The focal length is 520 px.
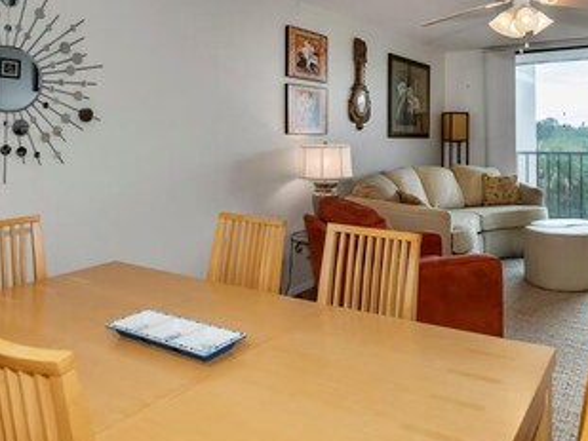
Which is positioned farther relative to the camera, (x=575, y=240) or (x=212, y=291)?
(x=575, y=240)

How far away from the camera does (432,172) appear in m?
5.33

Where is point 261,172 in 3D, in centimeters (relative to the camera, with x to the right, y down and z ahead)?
(-22, -37, 384)

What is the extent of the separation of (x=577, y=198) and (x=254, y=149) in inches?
170

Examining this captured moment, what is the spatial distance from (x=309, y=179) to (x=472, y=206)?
2288 millimetres

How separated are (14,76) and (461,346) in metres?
2.23

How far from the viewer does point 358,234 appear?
1.87 meters

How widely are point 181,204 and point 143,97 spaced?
2.25ft

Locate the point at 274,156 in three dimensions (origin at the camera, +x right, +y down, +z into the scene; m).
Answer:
(-0.13, -0.49, 3.94)

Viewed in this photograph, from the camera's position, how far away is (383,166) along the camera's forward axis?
5.28 m

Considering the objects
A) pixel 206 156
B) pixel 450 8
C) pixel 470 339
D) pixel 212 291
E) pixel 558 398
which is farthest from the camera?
pixel 450 8

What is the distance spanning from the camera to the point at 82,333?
158cm

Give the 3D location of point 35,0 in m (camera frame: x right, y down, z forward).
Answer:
(-1.22, -1.05, 2.48)

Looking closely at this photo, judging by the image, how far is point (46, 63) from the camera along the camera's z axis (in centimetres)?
256

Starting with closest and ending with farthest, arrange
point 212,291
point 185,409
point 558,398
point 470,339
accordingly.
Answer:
point 185,409, point 470,339, point 212,291, point 558,398

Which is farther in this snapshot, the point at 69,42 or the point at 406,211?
the point at 406,211

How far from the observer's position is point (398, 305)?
174 cm

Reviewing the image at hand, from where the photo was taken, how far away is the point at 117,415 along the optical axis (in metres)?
1.14

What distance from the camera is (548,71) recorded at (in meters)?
5.89

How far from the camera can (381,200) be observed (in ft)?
13.9

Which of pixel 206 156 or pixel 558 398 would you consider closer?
pixel 558 398

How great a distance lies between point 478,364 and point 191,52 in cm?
264

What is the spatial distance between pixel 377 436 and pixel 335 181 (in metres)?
3.25
